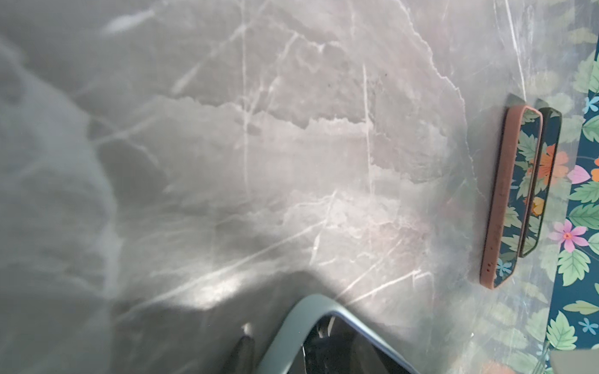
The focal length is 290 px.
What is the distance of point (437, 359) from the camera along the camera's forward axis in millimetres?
212

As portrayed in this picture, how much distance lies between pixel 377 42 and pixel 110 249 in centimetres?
11.6

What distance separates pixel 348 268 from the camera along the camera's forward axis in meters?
0.127

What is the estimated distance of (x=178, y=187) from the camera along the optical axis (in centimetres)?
7.6

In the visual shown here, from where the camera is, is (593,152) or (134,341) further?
(593,152)

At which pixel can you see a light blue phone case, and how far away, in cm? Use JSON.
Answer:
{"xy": [288, 356], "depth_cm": 9.8}

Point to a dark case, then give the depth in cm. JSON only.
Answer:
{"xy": [542, 183], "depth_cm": 30.6}

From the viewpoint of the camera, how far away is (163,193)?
74 millimetres

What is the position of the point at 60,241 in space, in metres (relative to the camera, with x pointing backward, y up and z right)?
(-0.062, -0.011, -0.051)

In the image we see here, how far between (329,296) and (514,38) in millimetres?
243

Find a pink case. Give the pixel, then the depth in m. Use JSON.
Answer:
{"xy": [497, 197], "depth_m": 0.236}

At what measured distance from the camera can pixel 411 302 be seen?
6.72 inches

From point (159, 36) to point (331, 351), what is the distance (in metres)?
0.110

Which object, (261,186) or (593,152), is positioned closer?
(261,186)

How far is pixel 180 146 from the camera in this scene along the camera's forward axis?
75 mm

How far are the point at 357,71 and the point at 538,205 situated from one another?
31.4 cm

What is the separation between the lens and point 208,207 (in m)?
0.082

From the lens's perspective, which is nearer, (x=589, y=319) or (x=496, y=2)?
(x=496, y=2)

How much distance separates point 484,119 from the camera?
0.205 metres

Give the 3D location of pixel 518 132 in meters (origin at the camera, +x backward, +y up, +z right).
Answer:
(-0.227, 0.041, 0.177)
